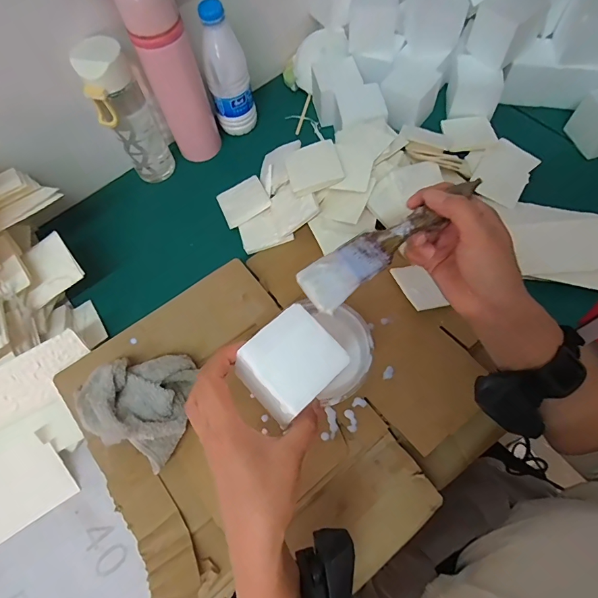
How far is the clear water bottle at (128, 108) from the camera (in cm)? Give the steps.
Opposite edges: (84, 40), (165, 180)
Actual size across the view ≈ 21.9 cm
Size in pixels = sqrt((165 - 84)^2 + (180 - 40)^2) = 162 px
Focal length ≈ 390 px
Distance = focal length * actual size / size in pixels = 390 * 21.9 / 162 = 52.7 cm
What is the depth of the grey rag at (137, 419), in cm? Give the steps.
Opposite edges: (75, 395), (188, 395)
Actual size across the view ≈ 11.9 cm
Size in pixels = 188 - 75 = 113 px
Distance = focal length * actual size / size in pixels = 390 * 11.9 / 113 = 41.1 cm
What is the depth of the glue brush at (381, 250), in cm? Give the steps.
Opposite edges: (315, 307), (480, 178)
Actual size across the view ≈ 17.5 cm
Size in pixels = sqrt((480 - 315)^2 + (307 - 178)^2) = 209 px
Distance = focal length * actual size / size in pixels = 390 * 17.5 / 209 = 32.7 cm
